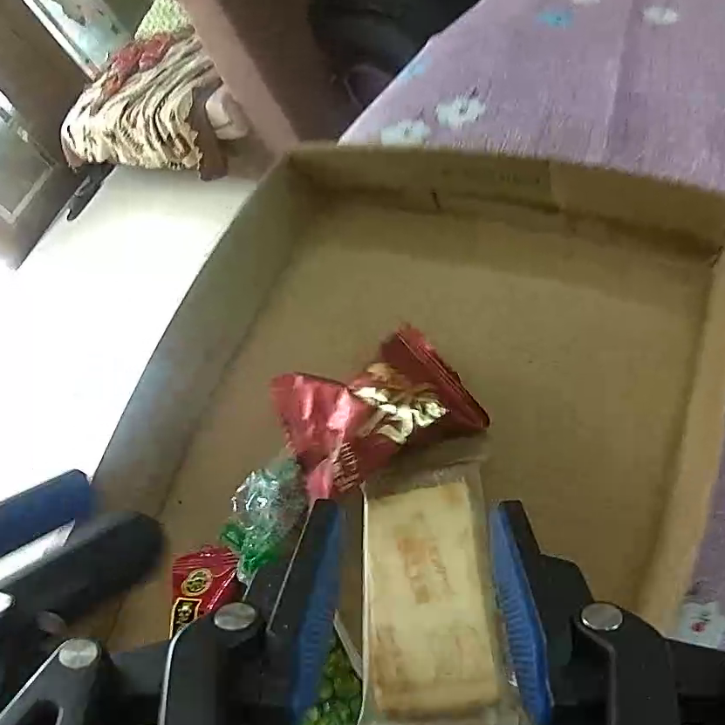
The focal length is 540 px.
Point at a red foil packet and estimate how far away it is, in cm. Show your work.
Location: (406, 397)
Opposite edges: (288, 443), (457, 375)
Apparent size = √((457 − 288)² + (443 − 375)²) = 182 px
Real size ≈ 6.0 cm
Depth = focal length × real size / apparent size = 540 × 6.0 / 182 = 17.8 cm
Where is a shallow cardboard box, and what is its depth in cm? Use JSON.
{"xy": [581, 295], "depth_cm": 19.7}
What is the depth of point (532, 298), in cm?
20.2
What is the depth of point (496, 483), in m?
0.176
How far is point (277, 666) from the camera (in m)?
0.068
